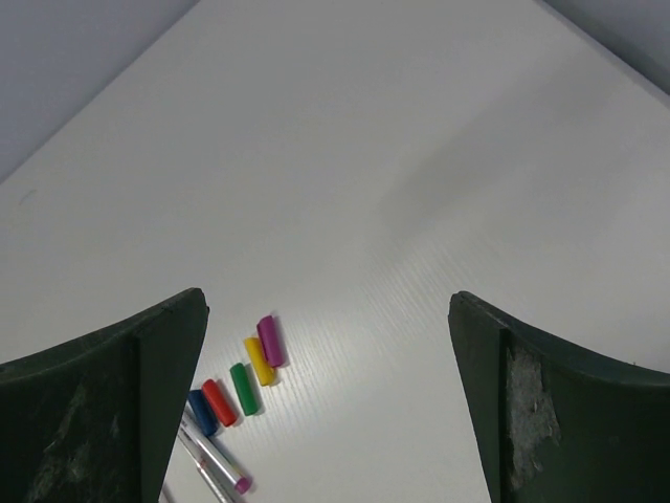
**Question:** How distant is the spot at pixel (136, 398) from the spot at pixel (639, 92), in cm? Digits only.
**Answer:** 34.9

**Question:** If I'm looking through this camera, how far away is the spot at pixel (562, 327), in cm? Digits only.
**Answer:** 26.3

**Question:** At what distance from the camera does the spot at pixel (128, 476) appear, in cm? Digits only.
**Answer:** 9.5

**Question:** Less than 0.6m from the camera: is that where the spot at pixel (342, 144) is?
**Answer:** yes

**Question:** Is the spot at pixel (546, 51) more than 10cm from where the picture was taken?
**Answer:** yes

